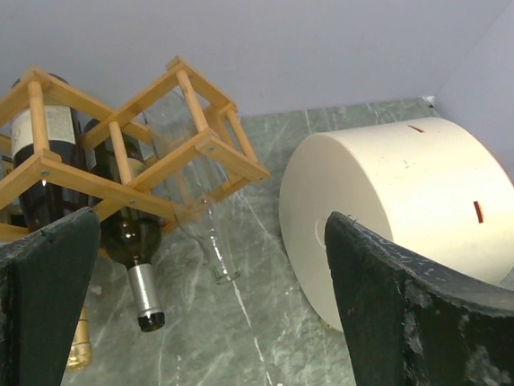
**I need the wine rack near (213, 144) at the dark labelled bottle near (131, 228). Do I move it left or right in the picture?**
left

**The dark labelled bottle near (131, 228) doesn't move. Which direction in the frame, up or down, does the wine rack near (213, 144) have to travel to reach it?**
down

